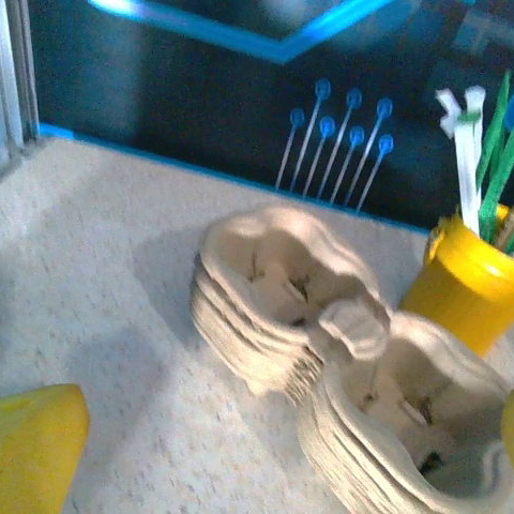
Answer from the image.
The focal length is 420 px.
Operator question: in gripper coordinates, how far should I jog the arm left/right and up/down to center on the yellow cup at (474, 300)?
The alignment correction needed for the yellow cup at (474, 300) in the gripper frame is 144 millimetres right and 108 millimetres down.
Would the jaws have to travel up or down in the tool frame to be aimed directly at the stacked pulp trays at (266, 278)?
In the end effector's frame, pointing straight at the stacked pulp trays at (266, 278) requires the gripper to move down.
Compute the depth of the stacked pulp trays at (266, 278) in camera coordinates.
From the viewpoint of this photo, the stacked pulp trays at (266, 278) are 302 millimetres away.
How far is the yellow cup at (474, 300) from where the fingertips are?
From the end effector fingertips to the yellow cup at (474, 300) it is 278 millimetres.
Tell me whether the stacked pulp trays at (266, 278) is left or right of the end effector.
To reach the stacked pulp trays at (266, 278), the hand has to go left.
